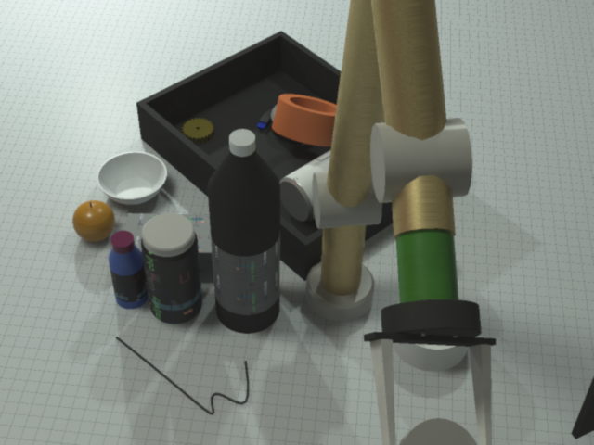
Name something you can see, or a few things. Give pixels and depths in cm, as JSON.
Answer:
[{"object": "jar", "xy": [172, 268], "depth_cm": 125.4}, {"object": "gear", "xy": [198, 130], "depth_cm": 160.0}]

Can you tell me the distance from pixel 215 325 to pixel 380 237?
28.6cm

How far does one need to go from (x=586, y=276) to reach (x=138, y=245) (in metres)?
0.63

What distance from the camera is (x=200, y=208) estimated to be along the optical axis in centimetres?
149.7

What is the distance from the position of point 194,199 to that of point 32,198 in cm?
24.7

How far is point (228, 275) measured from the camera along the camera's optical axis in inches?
49.43

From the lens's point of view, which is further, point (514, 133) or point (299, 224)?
point (514, 133)

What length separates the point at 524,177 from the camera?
1.55 metres

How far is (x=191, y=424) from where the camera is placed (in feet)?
4.05

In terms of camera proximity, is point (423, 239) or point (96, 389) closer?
point (423, 239)

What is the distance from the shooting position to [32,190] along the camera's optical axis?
1.52 m

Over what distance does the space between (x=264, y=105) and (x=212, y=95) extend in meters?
0.09

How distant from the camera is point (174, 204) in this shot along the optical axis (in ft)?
4.93

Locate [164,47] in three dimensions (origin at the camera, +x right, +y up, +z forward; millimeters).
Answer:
(-237, 314, 1778)

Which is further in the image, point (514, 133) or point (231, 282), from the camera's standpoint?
point (514, 133)

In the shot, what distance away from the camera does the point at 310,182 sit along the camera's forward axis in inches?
56.38

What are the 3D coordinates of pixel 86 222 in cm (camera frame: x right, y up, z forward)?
(-29.9, -0.1, 140.7)

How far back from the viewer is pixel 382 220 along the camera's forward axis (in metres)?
1.46
